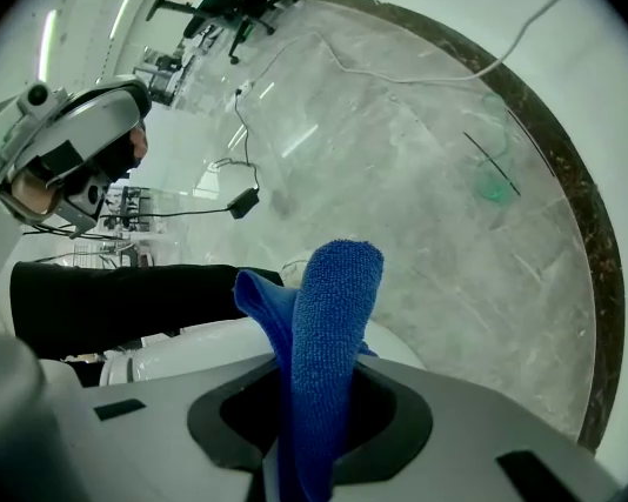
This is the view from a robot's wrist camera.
camera range to the spot at pixel [411, 214]	0.343 metres
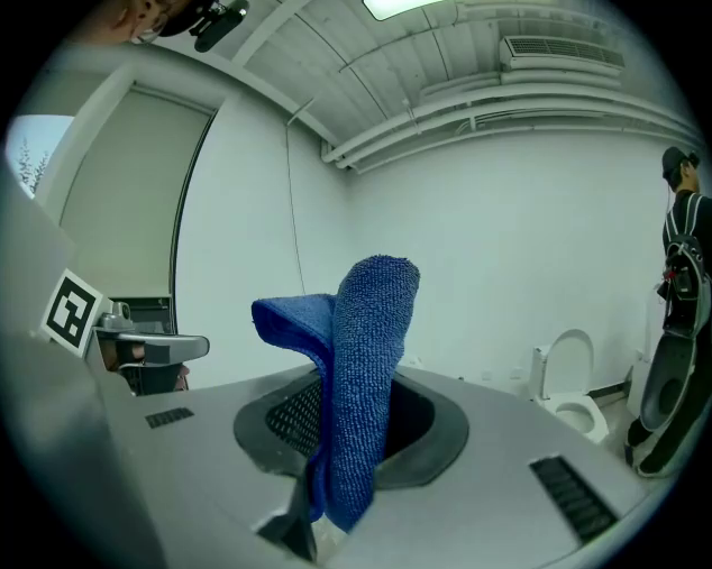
camera range to the spot at pixel [386, 186]	1.693 metres
